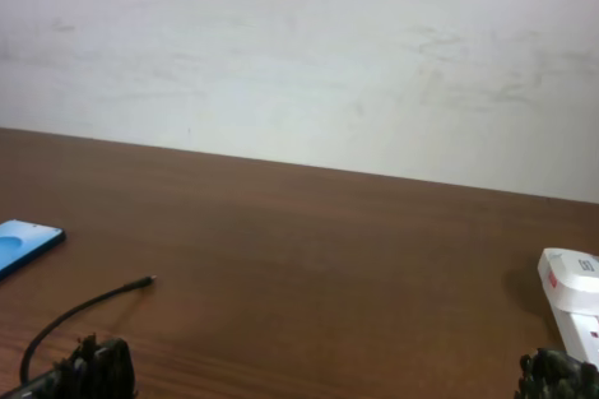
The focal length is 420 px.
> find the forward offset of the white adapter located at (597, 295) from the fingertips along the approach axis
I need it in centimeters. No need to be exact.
20 cm
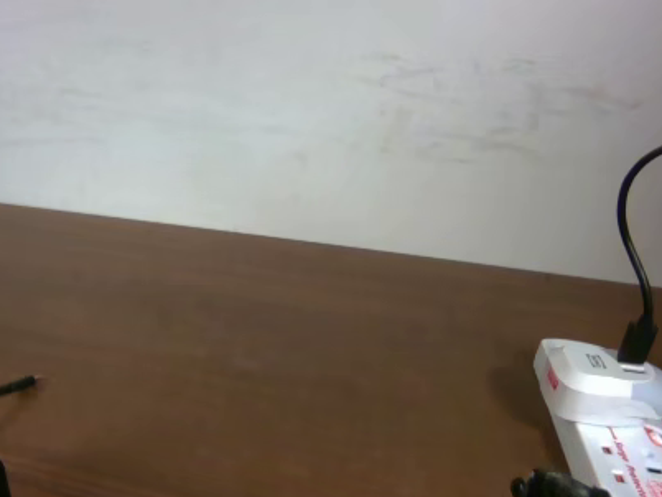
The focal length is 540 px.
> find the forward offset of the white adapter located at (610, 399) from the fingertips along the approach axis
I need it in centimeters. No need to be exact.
20 cm
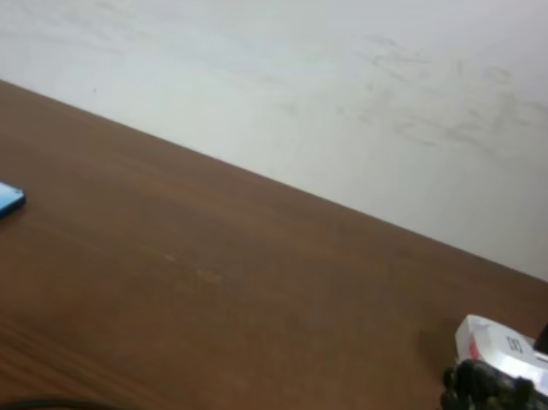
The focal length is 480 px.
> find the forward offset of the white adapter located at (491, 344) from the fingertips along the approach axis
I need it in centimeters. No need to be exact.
19 cm
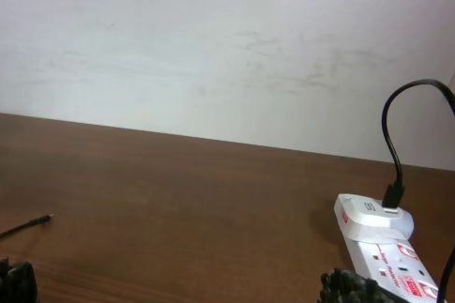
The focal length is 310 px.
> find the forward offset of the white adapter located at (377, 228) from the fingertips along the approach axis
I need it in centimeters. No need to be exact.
20 cm
